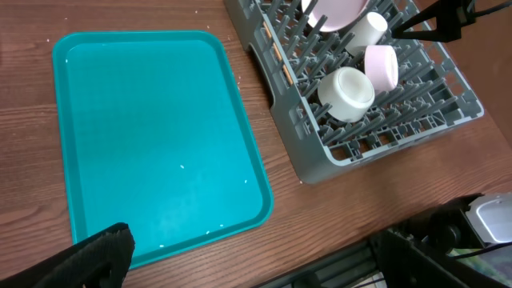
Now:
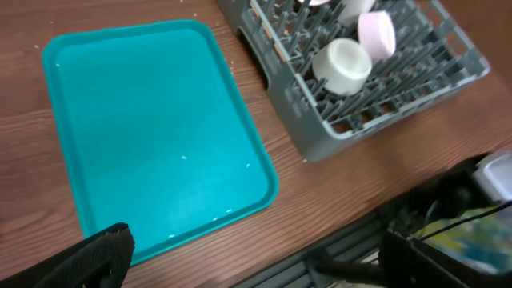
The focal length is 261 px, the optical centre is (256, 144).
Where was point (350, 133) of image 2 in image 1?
[348, 160]
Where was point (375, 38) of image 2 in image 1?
[380, 70]
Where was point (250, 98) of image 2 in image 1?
[254, 115]
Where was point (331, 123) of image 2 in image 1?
[330, 148]
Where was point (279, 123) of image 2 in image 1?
[279, 142]
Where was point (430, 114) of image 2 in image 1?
[425, 148]
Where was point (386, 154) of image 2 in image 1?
[380, 183]
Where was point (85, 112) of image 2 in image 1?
[89, 111]
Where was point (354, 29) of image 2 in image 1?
[360, 59]
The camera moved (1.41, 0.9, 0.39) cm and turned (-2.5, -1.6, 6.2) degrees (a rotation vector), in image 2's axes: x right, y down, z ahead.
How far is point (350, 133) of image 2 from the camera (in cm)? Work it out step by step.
Match in image 1: (348, 160)
Lens distortion: small
Corrected for the turn = (348, 160) rotated by (2.5, 1.6, -6.2) degrees = (357, 138)
Disparity in x = 357 - 350 = 7 px, too small to triangulate
Depth by eye ≈ 42.9 cm
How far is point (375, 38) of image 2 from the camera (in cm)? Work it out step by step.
Match in image 1: (380, 70)
Lens distortion: small
Corrected for the turn = (380, 70) rotated by (2.5, 1.6, -6.2) degrees = (381, 43)
Disparity in x = 381 - 375 = 6 px, too small to triangulate
Depth by eye ≈ 53.0 cm
